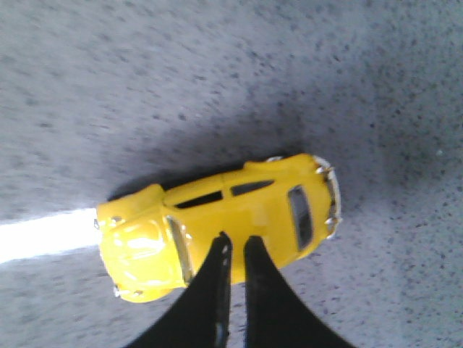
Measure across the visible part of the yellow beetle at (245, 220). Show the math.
Actual size ≈ 10.1 cm
Opposite edges: (100, 255), (339, 199)
Size in the image = √((339 − 100)² + (255 − 199)²) = 245 px
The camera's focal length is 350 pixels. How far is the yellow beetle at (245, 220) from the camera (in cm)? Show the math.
Depth = focal length × actual size ÷ size in the image = 350 × 10.1 ÷ 245 = 14.4 cm
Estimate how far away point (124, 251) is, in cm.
13.9
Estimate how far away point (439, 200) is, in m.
0.184
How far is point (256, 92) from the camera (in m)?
0.166
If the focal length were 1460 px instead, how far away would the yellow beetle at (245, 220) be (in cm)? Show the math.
Depth = focal length × actual size ÷ size in the image = 1460 × 10.1 ÷ 245 = 60.2 cm
